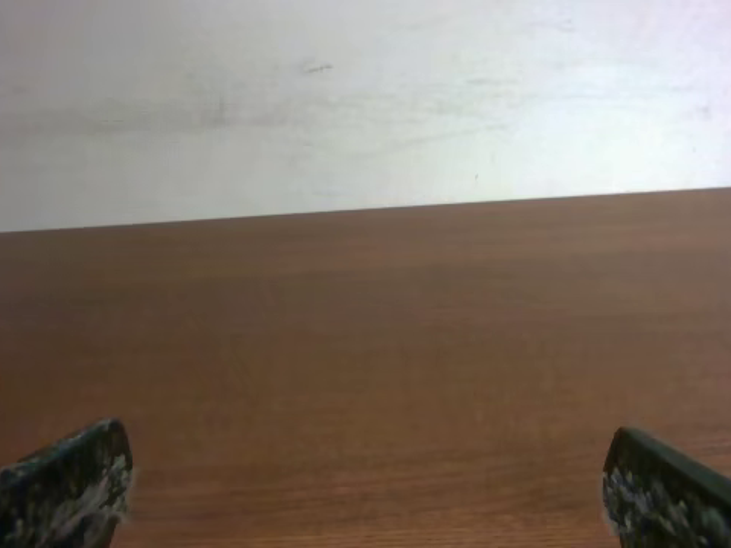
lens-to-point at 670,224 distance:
535 millimetres.
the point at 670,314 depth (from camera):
399 millimetres.
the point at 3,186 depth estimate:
617 millimetres.
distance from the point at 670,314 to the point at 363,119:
375 millimetres.
